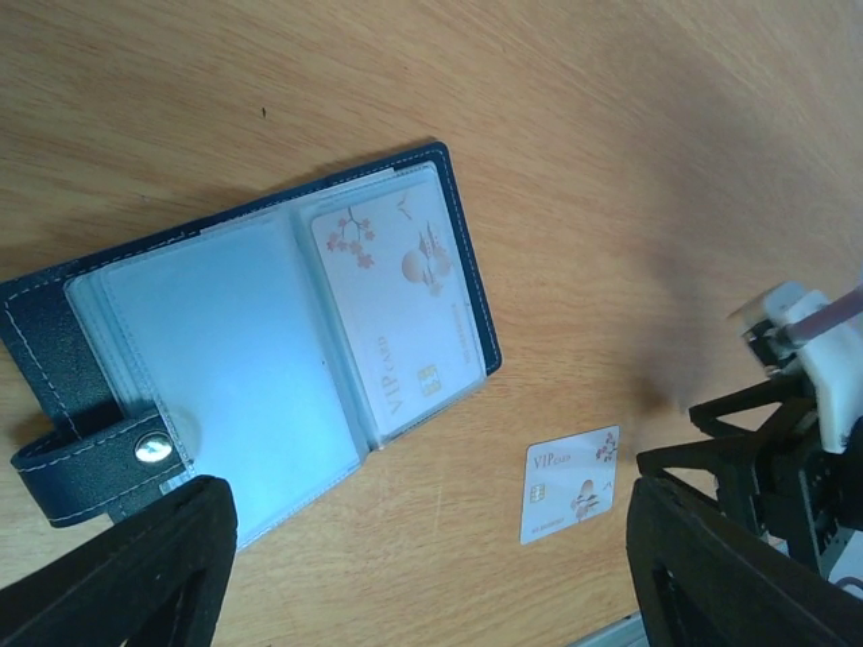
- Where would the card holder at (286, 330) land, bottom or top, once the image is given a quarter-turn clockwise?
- Top.
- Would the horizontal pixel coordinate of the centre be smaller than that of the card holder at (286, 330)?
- No.
